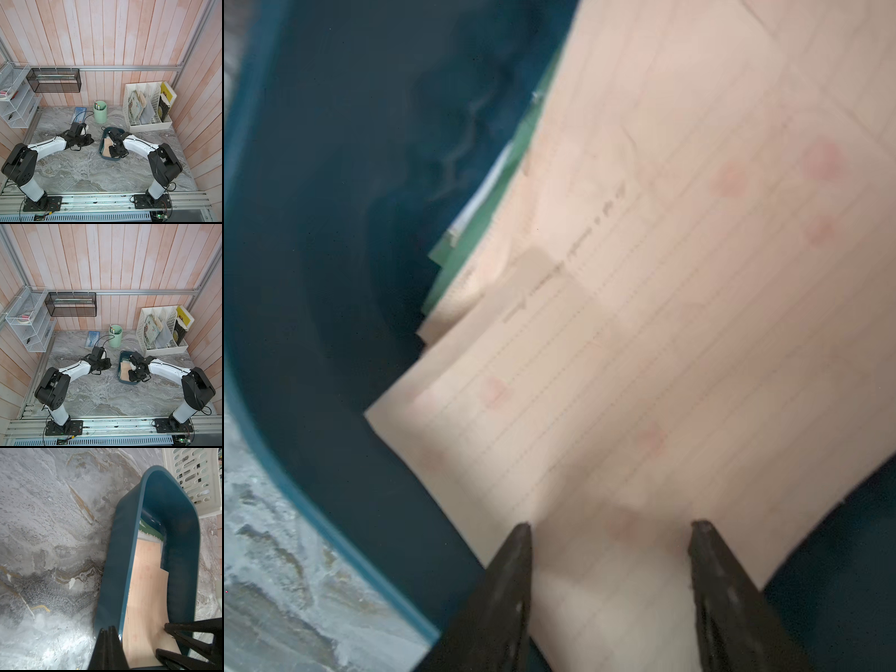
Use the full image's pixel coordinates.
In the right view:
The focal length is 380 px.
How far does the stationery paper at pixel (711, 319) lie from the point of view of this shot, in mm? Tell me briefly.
Its depth is about 104 millimeters.
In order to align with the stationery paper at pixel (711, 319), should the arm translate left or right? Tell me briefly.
Looks like right.
